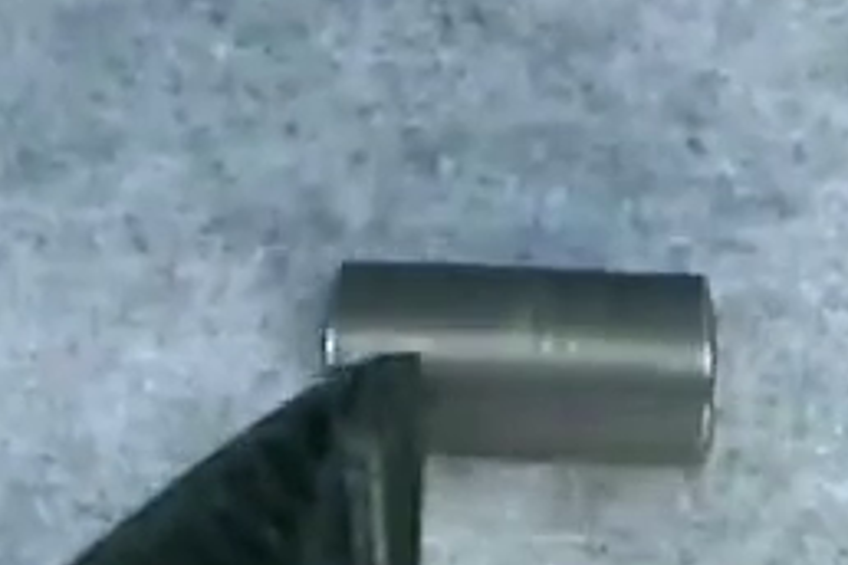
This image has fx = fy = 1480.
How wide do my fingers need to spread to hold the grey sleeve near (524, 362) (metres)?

approx. 0.018 m

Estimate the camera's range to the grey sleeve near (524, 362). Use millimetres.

approx. 133 mm

